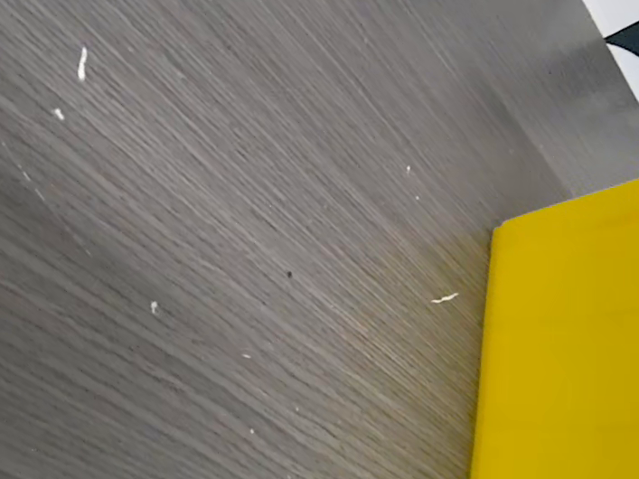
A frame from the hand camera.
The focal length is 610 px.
Question: How far is the spot at column 174, row 101 from where the picture was taken?
Answer: 19.4 centimetres

Question: What's the camera depth reading for the spot at column 537, row 309?
Answer: 29.8 centimetres

Question: Range to the spot at column 630, row 349?
Answer: 26.0 centimetres

Question: The spot at column 629, row 418 vs the spot at column 617, row 0, which is nearer the lens?
Answer: the spot at column 629, row 418

Question: Give me the depth of the spot at column 633, row 434.
Answer: 24.0 centimetres

Question: distance from camera to the spot at column 35, row 181?
Answer: 14.7 centimetres

Question: Checking: how far is the spot at column 174, row 101 from the spot at column 35, row 181?
Answer: 5.9 centimetres

